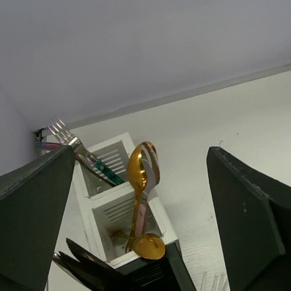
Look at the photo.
How far apart sideways are the gripper tips and the white container at <110, 194>, and in what direction? A rough figure will do.
2 in left, roughly.
to reach the black container at <160, 273> do the jaws go right?
Yep.
Fingertips to the teal-handled fork at <108, 172>, what's the distance? A rough figure will do.
About 13 in from the teal-handled fork at <108, 172>.
Report the distance the white container at <110, 194> lies ahead of the fingertips along the gripper's heading. A rough figure will do.
Roughly 4 in ahead of the tips.
Where along the depth axis is the black container at <160, 273>, counting from the camera? A rough figure will do.
I'd say 14 in.
